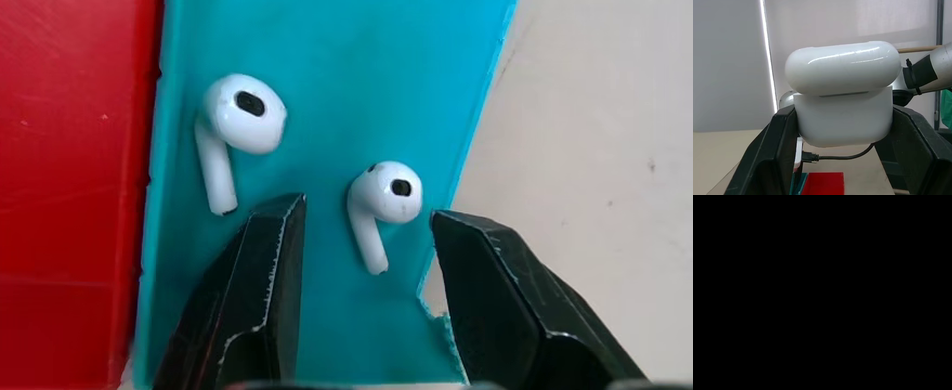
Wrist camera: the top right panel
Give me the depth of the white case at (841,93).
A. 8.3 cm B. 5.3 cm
A
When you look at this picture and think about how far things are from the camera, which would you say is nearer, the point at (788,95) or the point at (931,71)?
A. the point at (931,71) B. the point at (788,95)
A
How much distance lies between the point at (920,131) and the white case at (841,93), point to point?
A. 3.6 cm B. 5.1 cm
A
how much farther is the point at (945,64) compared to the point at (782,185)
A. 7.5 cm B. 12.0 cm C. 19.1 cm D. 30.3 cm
C
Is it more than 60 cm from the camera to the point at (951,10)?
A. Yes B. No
A
